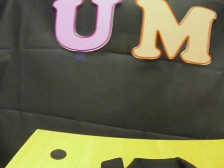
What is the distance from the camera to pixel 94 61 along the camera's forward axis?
63.0cm

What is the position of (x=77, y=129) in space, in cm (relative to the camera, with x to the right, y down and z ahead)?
(-16.3, 24.2, 71.8)

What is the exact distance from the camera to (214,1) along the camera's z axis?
48.0cm

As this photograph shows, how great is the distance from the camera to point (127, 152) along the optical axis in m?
0.462

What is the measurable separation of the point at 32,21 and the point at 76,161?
2.249 ft

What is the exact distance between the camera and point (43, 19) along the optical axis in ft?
2.040

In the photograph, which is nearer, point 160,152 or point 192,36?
point 160,152

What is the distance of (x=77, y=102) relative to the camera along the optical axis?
0.686 meters

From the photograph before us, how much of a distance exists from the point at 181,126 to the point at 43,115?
2.140 ft

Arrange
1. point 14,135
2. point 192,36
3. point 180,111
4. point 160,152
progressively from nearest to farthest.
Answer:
point 160,152 < point 192,36 < point 180,111 < point 14,135

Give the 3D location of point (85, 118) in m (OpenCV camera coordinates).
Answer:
(-0.123, 0.178, 0.702)

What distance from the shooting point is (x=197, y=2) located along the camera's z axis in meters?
0.499

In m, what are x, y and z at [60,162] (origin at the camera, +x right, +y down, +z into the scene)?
(-0.149, 0.248, 0.387)

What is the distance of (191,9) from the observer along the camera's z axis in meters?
0.512

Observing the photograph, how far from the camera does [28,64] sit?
67.0cm

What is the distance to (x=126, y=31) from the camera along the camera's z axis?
0.585 meters

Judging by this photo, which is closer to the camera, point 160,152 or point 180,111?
point 160,152

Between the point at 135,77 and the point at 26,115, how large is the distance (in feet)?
1.876

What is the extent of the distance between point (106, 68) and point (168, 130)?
1.335ft

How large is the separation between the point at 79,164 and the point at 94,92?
13.66 inches

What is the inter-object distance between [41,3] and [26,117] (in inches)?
25.06

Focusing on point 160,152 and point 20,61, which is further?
point 20,61

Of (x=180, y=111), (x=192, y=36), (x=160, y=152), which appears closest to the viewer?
(x=160, y=152)
